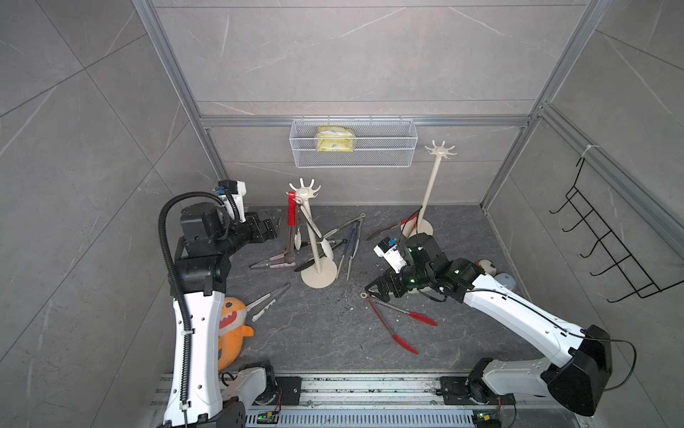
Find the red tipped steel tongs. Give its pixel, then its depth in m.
(421, 318), 0.909 m
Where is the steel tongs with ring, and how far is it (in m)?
(362, 215), 1.176 m
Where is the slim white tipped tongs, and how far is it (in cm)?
(249, 306), 90.6 cm
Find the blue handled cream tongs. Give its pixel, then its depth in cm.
(356, 233), 111.9 cm
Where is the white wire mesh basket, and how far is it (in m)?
(392, 145), 0.906 m
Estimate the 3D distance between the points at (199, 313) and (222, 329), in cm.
45.5
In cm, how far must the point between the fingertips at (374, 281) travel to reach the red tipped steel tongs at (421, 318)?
29.2
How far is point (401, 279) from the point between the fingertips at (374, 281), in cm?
11.2
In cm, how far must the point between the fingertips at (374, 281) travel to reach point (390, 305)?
21.3
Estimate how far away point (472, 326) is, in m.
0.873
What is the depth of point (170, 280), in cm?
43.2
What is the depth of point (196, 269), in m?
0.428
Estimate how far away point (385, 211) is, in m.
1.219
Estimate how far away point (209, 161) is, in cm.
104.1
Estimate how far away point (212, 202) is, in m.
0.479
